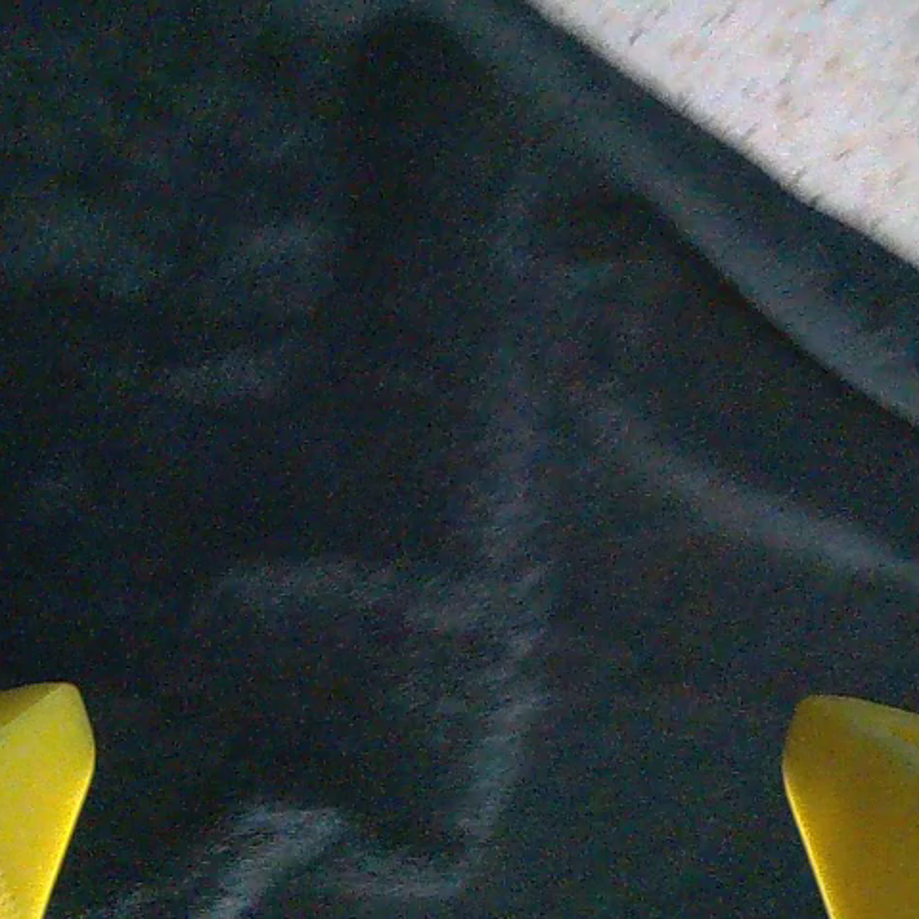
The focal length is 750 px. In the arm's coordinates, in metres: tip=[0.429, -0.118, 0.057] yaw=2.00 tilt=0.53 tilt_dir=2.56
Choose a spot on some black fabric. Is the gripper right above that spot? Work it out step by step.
Black fabric: pixel (313, 381)
Where the gripper would land: (328, 610)
Gap right in the image ≈ -0.001 m
Gap up in the image ≈ 0.040 m
Image right, in the arm's axes = (cos(yaw), sin(yaw)) = (cos(2.00), sin(2.00)) = (-0.416, 0.909)
Image up, in the arm's axes = (-sin(yaw), cos(yaw)) = (-0.909, -0.416)
Move = gap right · image right + gap up · image up = -0.001 · (-0.416, 0.909) + 0.040 · (-0.909, -0.416) = (-0.036, -0.018) m
New position = tip + move = (0.429, -0.118) + (-0.036, -0.018) = (0.393, -0.136) m
Length of the move = √((-0.036)² + (-0.018)²) = 0.040 m
Lined up (within 0.02 m)? 0.040 ≥ 0.02, so no
